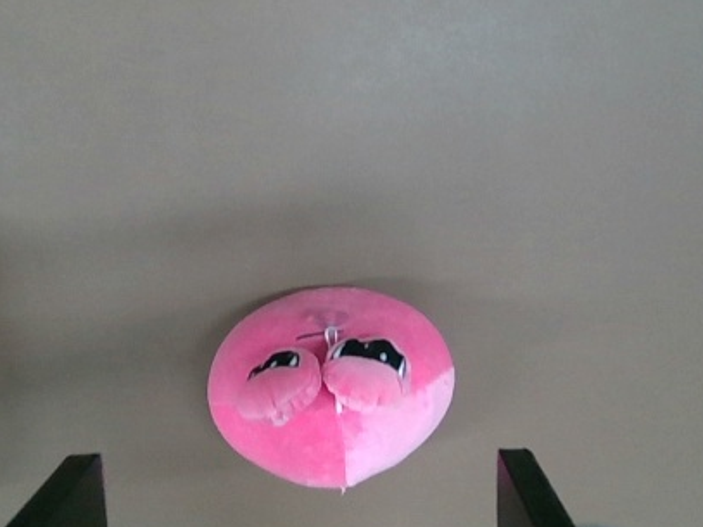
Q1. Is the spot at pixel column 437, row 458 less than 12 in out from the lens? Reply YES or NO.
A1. NO.

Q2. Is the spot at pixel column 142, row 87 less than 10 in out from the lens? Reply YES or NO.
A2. NO.

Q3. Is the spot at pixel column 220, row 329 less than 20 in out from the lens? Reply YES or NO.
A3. NO.

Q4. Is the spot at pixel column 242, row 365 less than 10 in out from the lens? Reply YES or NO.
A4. NO.

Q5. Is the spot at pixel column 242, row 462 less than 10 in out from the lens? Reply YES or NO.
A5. NO.

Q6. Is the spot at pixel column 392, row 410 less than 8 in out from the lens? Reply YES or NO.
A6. NO.

